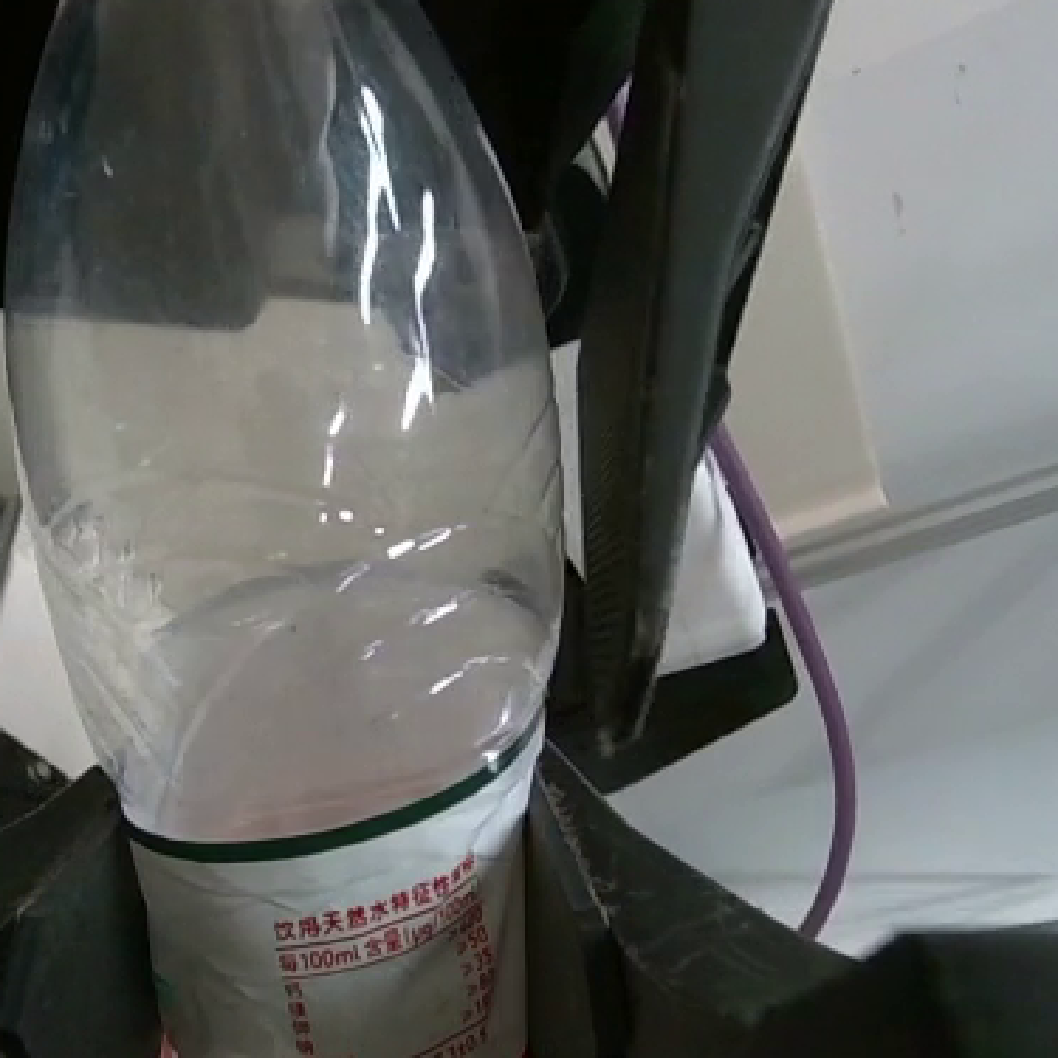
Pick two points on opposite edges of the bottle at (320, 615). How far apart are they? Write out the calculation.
Physical size ≈ 5.1 cm
Edges: (54, 624), (559, 608)
Size in the image = sqrt((559 - 54)^2 + (624 - 608)^2) = 505 px
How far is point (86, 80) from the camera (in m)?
0.096
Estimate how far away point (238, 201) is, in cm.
9.6
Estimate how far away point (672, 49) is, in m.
0.107
